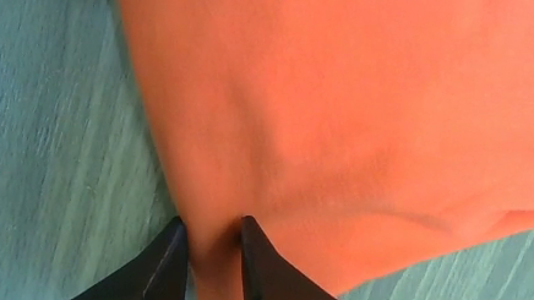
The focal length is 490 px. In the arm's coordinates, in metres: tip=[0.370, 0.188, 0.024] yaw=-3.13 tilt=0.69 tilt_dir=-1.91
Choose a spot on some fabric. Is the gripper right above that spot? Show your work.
Fabric: pixel (375, 52)
Where the gripper would land: (212, 227)
Offset right in the picture ≈ 0.050 m
Offset up in the picture ≈ 0.052 m
Picture right, in the arm's axes = (cos(yaw), sin(yaw)) = (cos(-3.13), sin(-3.13)) = (-1.000, -0.012)
Picture up, in the arm's axes = (-sin(yaw), cos(yaw)) = (0.012, -1.000)
Move = offset right * picture right + offset up * picture up = 0.050 * (-1.000, -0.012) + 0.052 * (0.012, -1.000) = (-0.049, -0.053) m
Target = tip + move = (0.370, 0.188) + (-0.049, -0.053) = (0.321, 0.135) m
Distance to move = sqrt((-0.049)^2 + (-0.053)^2) = 0.072 m
Lined up (within 0.02 m)? 0.072 >= 0.02, so no
